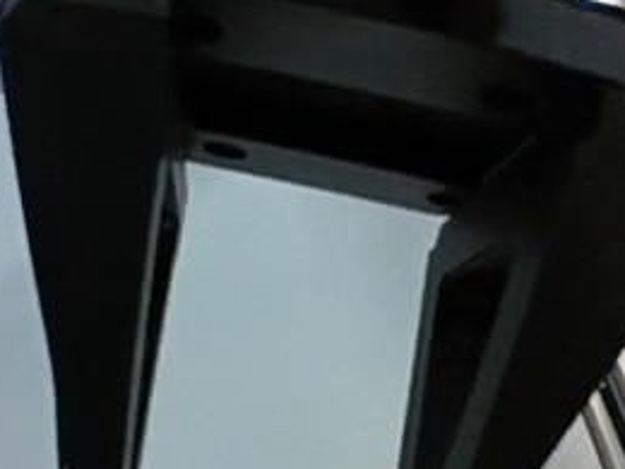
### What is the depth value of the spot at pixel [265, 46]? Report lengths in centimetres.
Roughly 9.4 centimetres.

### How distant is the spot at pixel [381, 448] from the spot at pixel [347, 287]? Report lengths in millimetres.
roughly 126 millimetres

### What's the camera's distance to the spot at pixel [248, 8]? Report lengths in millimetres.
About 86 millimetres.

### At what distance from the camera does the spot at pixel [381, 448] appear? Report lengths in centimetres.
Somewhere near 46.8 centimetres.

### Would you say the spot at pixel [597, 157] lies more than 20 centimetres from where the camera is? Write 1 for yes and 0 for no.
0

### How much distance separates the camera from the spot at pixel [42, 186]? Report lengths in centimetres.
About 8.8 centimetres.

